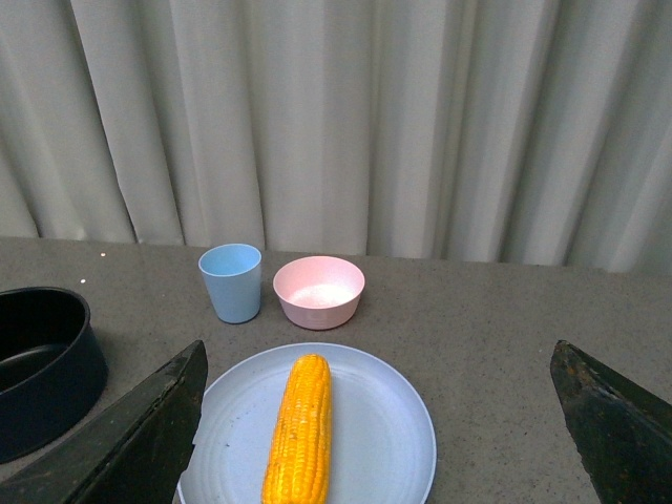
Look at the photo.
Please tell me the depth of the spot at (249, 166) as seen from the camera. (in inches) 26 in
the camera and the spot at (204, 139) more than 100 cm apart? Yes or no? No
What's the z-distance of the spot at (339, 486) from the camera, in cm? 35 cm
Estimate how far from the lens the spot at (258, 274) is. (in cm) 54 cm
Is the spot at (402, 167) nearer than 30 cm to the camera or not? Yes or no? No
